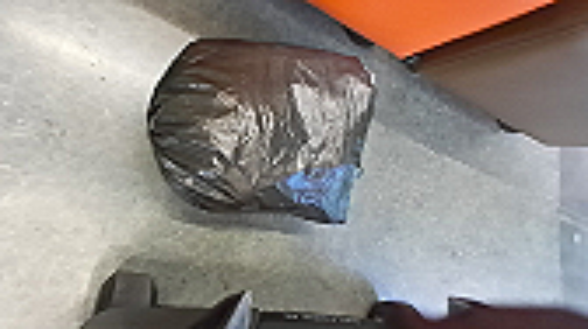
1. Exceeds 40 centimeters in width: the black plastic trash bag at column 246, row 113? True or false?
false
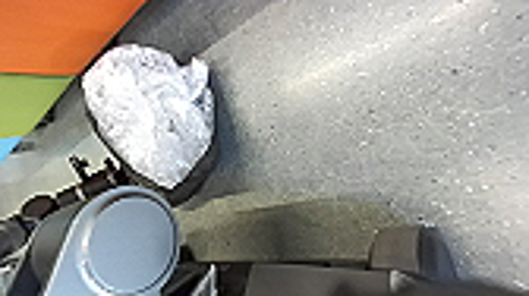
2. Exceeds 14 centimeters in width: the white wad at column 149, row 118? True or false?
true
